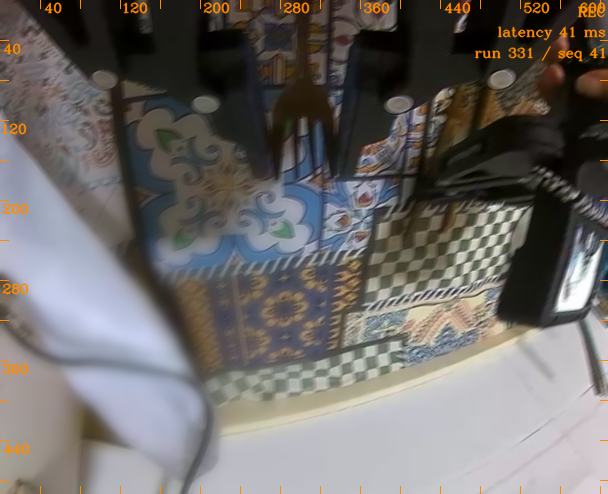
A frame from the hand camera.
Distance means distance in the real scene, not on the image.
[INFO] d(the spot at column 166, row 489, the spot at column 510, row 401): 0.401 m.
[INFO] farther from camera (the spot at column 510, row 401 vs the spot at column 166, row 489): The spot at column 510, row 401.
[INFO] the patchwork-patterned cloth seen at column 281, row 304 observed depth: 0.293 m.
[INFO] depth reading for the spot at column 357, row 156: 0.106 m.
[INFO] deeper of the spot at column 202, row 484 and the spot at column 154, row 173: The spot at column 202, row 484.
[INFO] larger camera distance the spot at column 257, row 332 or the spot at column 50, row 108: The spot at column 257, row 332.
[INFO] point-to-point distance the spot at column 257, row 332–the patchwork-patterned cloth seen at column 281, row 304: 0.038 m.
